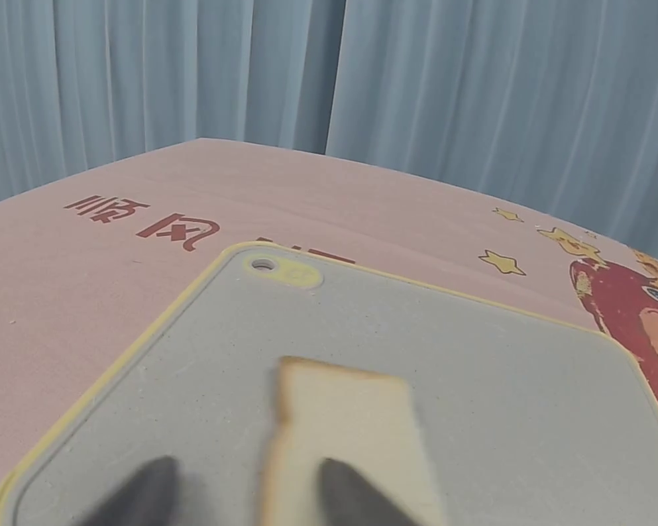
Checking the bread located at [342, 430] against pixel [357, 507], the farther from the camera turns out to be the bread located at [342, 430].
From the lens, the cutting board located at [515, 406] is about 0.131 meters away.
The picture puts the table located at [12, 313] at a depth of 0.119 meters.
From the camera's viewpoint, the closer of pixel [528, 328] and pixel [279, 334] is pixel [279, 334].
